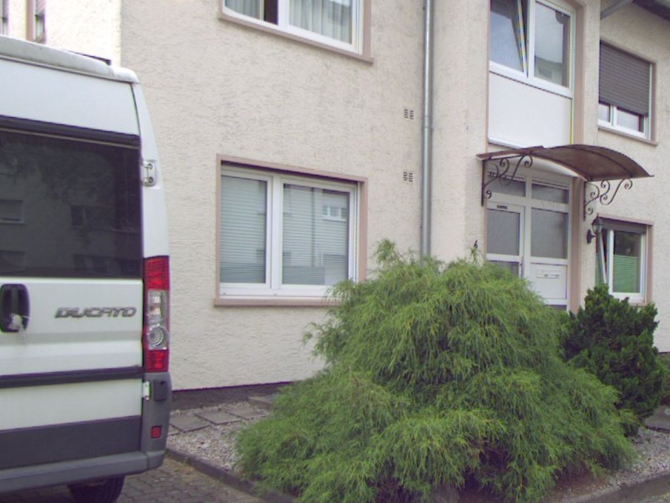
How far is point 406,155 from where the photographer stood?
9.09 m

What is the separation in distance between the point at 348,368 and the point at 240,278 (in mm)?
3816

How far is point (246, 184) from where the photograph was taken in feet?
26.2

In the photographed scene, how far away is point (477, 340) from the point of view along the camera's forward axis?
4.41 m

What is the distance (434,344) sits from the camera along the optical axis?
4.46 meters

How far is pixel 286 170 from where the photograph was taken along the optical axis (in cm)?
812

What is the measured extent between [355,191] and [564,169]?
319 cm

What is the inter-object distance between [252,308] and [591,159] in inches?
205

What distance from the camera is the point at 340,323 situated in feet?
17.0

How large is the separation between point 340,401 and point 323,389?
201mm

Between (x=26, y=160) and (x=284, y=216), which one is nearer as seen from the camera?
(x=26, y=160)

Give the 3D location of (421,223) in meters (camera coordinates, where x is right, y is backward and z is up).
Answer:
(1.10, -9.19, 0.34)

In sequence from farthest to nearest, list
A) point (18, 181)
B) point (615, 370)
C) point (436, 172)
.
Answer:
1. point (436, 172)
2. point (615, 370)
3. point (18, 181)

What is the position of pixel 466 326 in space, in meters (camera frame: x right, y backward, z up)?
(0.82, -4.48, -0.44)

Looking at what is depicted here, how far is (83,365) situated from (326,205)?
16.6 ft

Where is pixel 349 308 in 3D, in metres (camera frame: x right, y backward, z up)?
(0.11, -5.21, -0.39)

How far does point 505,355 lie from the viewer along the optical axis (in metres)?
4.56

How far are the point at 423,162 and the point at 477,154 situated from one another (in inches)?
28.5

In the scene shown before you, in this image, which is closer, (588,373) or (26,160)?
(26,160)

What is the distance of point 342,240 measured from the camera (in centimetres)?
873

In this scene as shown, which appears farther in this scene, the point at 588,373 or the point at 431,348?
the point at 588,373

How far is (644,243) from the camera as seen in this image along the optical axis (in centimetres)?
1276

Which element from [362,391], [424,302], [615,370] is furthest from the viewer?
[615,370]
